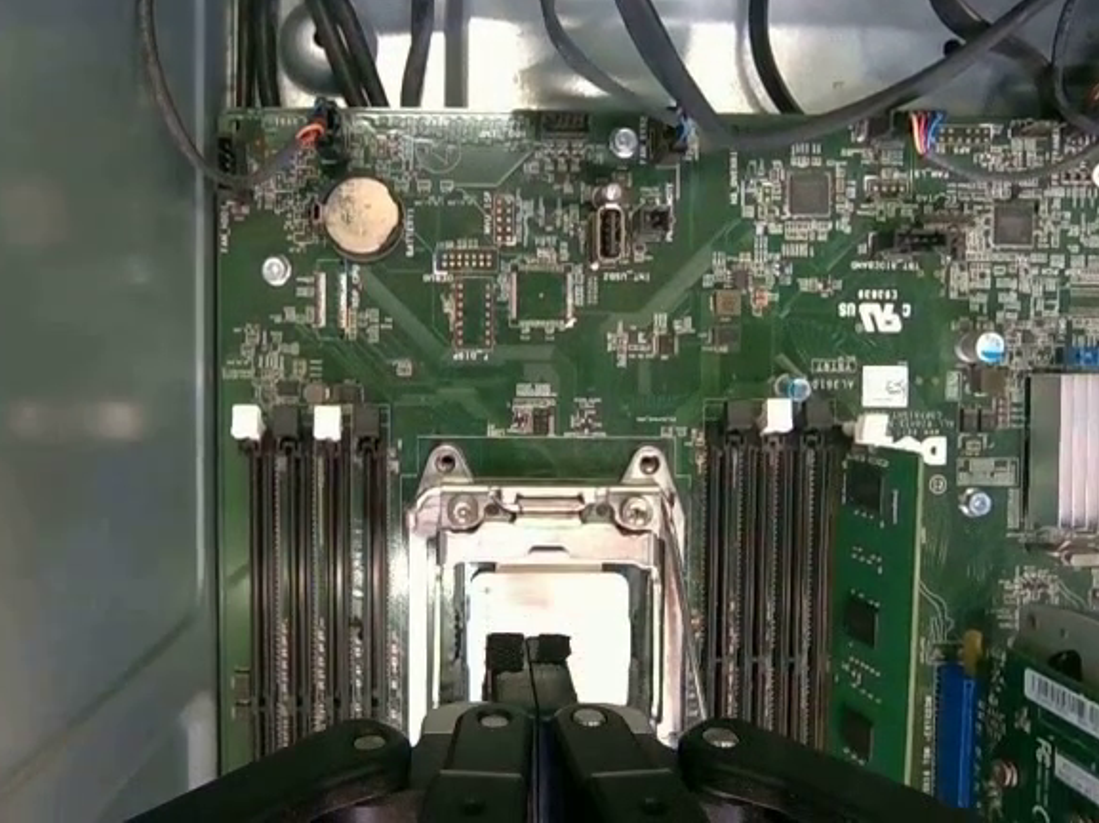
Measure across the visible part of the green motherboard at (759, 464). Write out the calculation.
Real size ≈ 23.6 cm
Edges: (220, 448), (1090, 475)
Apparent size = √((1090 - 220)² + (475 - 448)²) = 870 px
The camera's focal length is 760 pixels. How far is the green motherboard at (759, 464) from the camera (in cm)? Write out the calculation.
Depth = focal length · real size / apparent size = 760 · 23.6 / 870 = 20.6 cm
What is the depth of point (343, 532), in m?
0.204
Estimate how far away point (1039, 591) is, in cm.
21.1
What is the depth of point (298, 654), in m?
0.206
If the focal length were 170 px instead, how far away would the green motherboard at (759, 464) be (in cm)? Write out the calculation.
Depth = focal length · real size / apparent size = 170 · 23.6 / 870 = 4.6 cm
